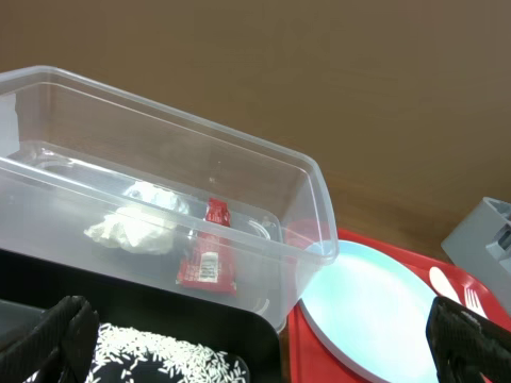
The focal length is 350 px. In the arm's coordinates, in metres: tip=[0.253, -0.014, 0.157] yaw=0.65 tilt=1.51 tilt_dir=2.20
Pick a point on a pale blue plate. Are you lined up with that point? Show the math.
Pale blue plate: at (366, 298)
Where the gripper would land, going straight down: below the image
Gap right in the image ~ 0.181 m
Gap up in the image ~ 0.205 m
Image right, in the arm's axes = (cos(yaw), sin(yaw)) = (cos(0.65), sin(0.65)) = (0.796, 0.605)
Image up, in the arm's axes = (-sin(yaw), cos(yaw)) = (-0.605, 0.796)
Move = gap right * image right + gap up * image up = 0.181 * (0.796, 0.605) + 0.205 * (-0.605, 0.796) = (0.020, 0.273) m
Target = tip + move = (0.253, -0.014) + (0.020, 0.273) = (0.273, 0.259) m
Length of the move = sqrt(0.020**2 + 0.273**2) = 0.274 m
Lined up (within 0.02 m)? 0.274 >= 0.02, so no
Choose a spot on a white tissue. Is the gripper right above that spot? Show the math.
White tissue: at (132, 230)
Where the gripper would land, going straight down: below the image
Gap right in the image ~ -0.063 m
Gap up in the image ~ 0.131 m
Image right, in the arm's axes = (cos(yaw), sin(yaw)) = (cos(0.65), sin(0.65)) = (0.796, 0.605)
Image up, in the arm's axes = (-sin(yaw), cos(yaw)) = (-0.605, 0.796)
Move = gap right * image right + gap up * image up = -0.063 * (0.796, 0.605) + 0.131 * (-0.605, 0.796) = (-0.129, 0.066) m
Target = tip + move = (0.253, -0.014) + (-0.129, 0.066) = (0.124, 0.052) m
Length of the move = sqrt((-0.129)**2 + 0.066**2) = 0.145 m
Lined up (within 0.02 m)? 0.145 >= 0.02, so no
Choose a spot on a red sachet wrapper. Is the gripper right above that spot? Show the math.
Red sachet wrapper: at (205, 270)
Where the gripper would land, going straight down: below the image
Gap right in the image ~ -0.004 m
Gap up in the image ~ 0.131 m
Image right, in the arm's axes = (cos(yaw), sin(yaw)) = (cos(0.65), sin(0.65)) = (0.796, 0.605)
Image up, in the arm's axes = (-sin(yaw), cos(yaw)) = (-0.605, 0.796)
Move = gap right * image right + gap up * image up = -0.004 * (0.796, 0.605) + 0.131 * (-0.605, 0.796) = (-0.082, 0.102) m
Target = tip + move = (0.253, -0.014) + (-0.082, 0.102) = (0.171, 0.088) m
Length of the move = sqrt((-0.082)**2 + 0.102**2) = 0.131 m
Lined up (within 0.02 m)? 0.131 >= 0.02, so no
